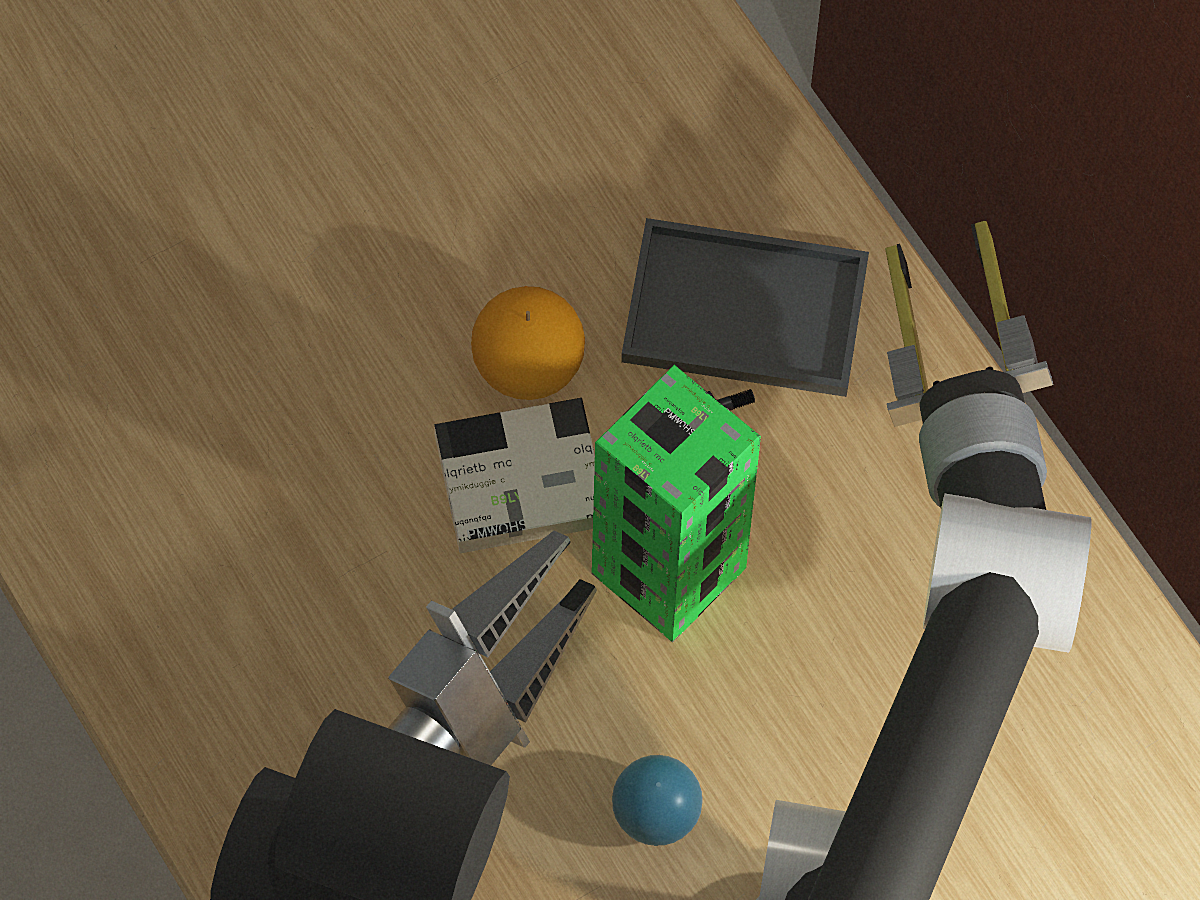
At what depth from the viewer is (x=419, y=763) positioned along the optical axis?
225.2 centimetres

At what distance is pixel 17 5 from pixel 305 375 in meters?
0.35

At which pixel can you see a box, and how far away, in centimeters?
(673, 502), 254.8 centimeters

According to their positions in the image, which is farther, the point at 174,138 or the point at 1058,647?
the point at 174,138

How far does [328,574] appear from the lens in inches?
108.15

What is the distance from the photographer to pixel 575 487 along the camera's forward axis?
2753 mm

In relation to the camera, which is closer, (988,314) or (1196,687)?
(1196,687)

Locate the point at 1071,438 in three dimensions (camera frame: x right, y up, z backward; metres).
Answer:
(0.421, 0.010, -3.780)

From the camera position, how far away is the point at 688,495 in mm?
2550

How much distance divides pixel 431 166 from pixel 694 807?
50.8cm

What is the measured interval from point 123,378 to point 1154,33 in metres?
0.86

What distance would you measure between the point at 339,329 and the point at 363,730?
1.980 feet

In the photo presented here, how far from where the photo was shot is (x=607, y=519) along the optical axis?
2.65m

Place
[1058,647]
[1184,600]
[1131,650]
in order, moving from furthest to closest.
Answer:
[1184,600], [1131,650], [1058,647]

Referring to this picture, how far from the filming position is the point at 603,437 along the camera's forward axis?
2565 millimetres

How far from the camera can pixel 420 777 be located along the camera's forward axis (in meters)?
2.24

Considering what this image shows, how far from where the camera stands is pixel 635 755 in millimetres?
2697

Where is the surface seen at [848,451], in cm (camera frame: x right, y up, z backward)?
(16.4, -0.1, -278.9)
